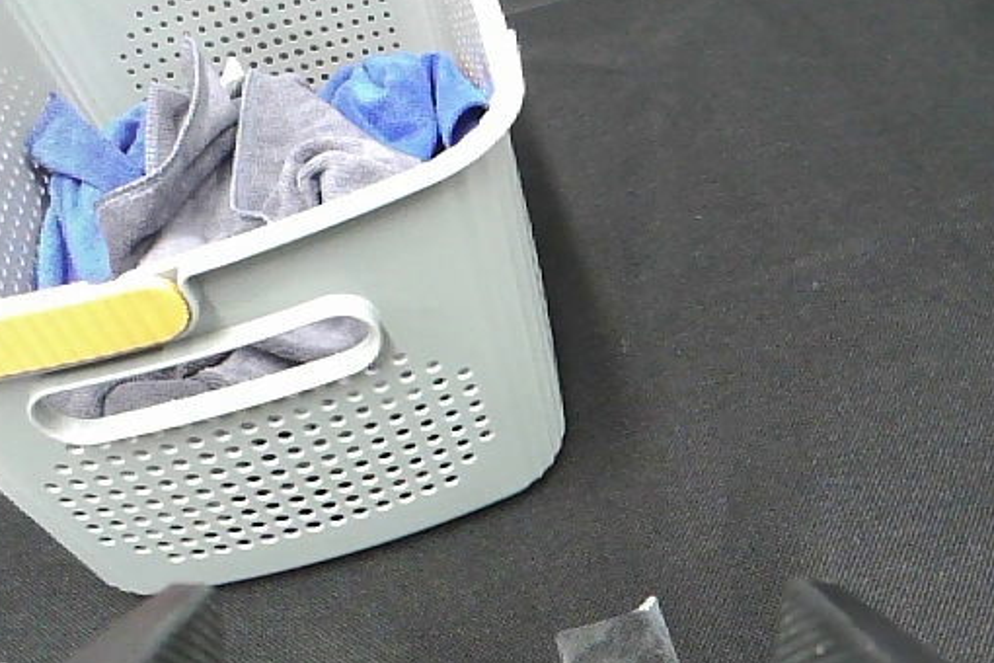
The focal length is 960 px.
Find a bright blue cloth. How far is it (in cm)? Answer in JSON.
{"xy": [394, 92], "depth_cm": 51.2}
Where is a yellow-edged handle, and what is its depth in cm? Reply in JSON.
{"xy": [34, 342], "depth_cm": 29.8}
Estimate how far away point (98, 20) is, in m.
0.58
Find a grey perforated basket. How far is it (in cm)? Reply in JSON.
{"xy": [365, 461], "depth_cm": 38.2}
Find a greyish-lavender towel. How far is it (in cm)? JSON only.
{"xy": [250, 158], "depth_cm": 46.3}
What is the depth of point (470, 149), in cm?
29.5
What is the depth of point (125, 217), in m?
0.42
